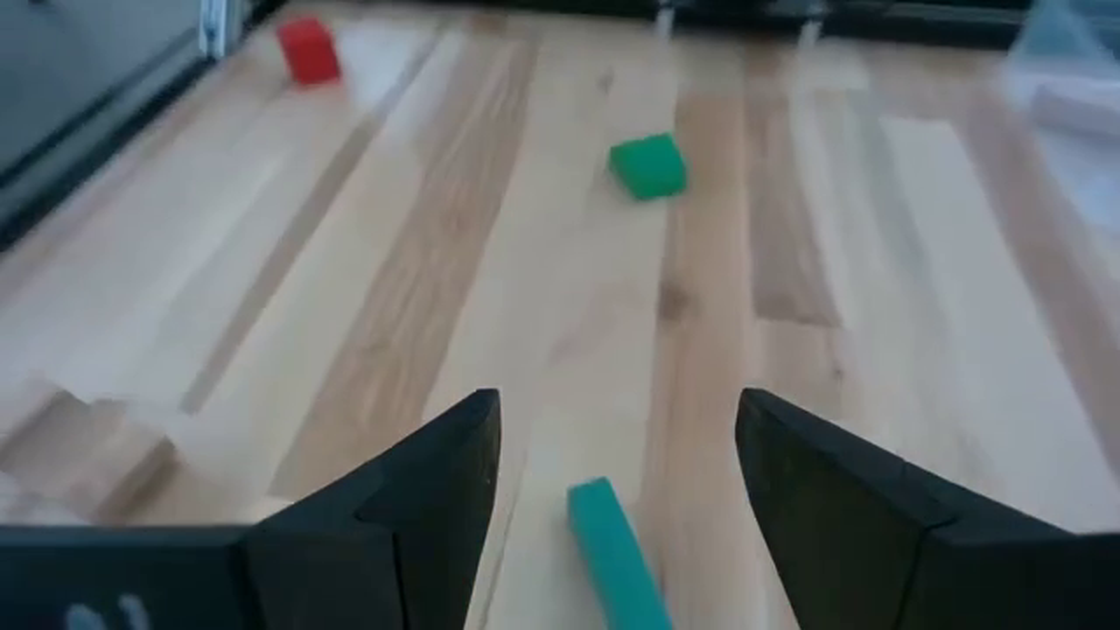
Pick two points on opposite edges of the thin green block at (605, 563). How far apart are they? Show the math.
Actual span ≈ 1.7 cm
Opposite edges: (588, 571), (638, 550)
Span in the image = √((638 - 588)² + (571 - 550)²) = 54 px
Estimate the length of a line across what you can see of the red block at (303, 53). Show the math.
Actual span ≈ 3.1 cm
Opposite edges: (287, 59), (332, 43)
Span in the image = √((332 - 287)² + (59 - 43)²) = 48 px
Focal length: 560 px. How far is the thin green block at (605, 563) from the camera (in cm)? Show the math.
Distance from the camera = focal length × actual span / span in the image = 560 × 1.7 / 54 = 17.6 cm
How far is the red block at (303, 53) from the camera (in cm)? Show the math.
Distance from the camera = focal length × actual span / span in the image = 560 × 3.1 / 48 = 36.2 cm
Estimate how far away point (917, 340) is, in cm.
24.8
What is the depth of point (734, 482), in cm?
20.7
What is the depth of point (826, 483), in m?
0.074
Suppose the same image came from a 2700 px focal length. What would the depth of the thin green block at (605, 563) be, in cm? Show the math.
Distance from the camera = focal length × actual span / span in the image = 2700 × 1.7 / 54 = 85.0 cm
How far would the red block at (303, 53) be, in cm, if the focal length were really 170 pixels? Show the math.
Distance from the camera = focal length × actual span / span in the image = 170 × 3.1 / 48 = 11.0 cm
